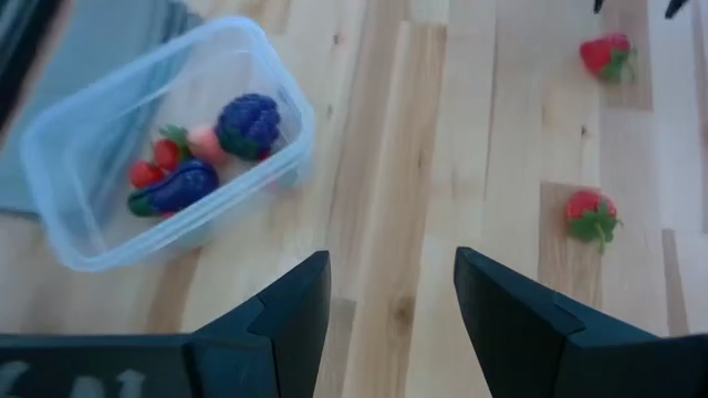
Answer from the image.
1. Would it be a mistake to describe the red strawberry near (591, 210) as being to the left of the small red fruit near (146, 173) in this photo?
Yes.
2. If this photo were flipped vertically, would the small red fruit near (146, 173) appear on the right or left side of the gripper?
Left.
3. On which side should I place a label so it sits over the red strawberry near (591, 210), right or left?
Right.
